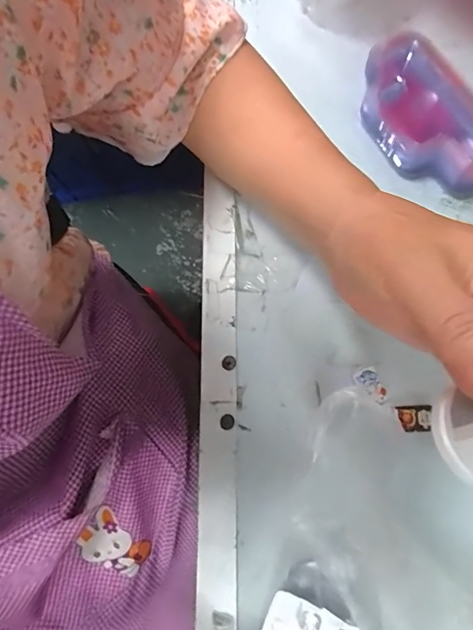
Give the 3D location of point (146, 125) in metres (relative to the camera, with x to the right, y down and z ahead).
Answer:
(-0.057, -0.124, 0.259)

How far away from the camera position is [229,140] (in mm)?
245

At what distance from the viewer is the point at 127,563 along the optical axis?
34.8cm

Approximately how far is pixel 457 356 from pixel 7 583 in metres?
0.324

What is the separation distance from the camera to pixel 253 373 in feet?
0.947

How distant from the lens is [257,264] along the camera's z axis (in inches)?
12.06

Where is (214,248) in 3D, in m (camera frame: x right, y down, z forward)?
(-0.016, -0.052, 0.309)

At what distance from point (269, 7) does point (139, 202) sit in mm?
706

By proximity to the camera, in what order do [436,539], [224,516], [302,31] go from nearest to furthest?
1. [436,539]
2. [224,516]
3. [302,31]

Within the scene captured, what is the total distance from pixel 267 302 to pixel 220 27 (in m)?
0.180

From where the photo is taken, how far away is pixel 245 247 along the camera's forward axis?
1.010 ft

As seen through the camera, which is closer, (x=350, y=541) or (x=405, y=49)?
(x=350, y=541)

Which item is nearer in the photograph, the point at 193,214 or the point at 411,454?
the point at 411,454

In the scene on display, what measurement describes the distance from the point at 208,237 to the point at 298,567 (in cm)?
22.5

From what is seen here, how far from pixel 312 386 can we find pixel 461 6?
36.9cm

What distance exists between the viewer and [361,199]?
192 millimetres

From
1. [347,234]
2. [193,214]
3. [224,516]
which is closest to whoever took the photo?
[347,234]

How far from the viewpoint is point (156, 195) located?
1023 mm

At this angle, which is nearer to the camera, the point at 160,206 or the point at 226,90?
the point at 226,90

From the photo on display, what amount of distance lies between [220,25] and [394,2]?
0.735 feet

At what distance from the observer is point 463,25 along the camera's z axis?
344 mm

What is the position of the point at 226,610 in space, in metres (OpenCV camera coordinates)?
(-0.005, 0.172, 0.256)

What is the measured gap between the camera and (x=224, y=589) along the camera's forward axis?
0.259 m
